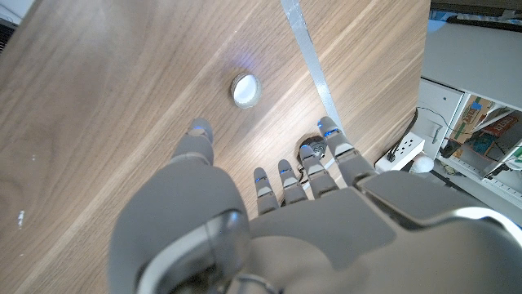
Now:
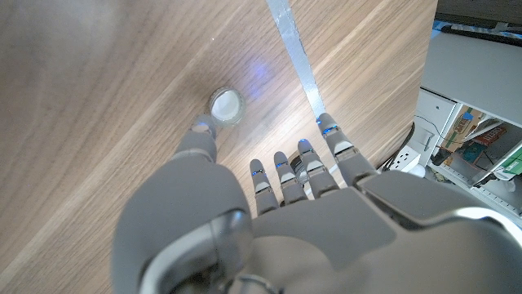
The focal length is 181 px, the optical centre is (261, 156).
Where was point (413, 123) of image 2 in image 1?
[416, 110]
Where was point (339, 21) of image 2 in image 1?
[341, 13]
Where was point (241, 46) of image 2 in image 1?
[258, 36]
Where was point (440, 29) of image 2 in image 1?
[446, 20]
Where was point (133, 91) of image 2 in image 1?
[172, 76]
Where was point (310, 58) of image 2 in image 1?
[316, 46]
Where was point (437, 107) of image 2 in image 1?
[444, 98]
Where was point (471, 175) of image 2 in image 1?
[483, 167]
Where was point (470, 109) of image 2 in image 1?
[478, 99]
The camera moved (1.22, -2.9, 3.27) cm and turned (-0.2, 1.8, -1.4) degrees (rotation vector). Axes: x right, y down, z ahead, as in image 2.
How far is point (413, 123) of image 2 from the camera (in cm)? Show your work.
In image 1: (416, 110)
Lens distortion: small
Without the rotation = (416, 110) rotated by (0.2, -1.8, 1.4) degrees = (408, 114)
Disparity in y = 114 - 123 = -9 px, too small to triangulate
Estimated depth ≈ 48.0 cm
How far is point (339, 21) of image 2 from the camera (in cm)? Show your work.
In image 1: (341, 13)
Lens distortion: small, but non-square pixels can throw off triangulation
Estimated depth ≈ 20.6 cm
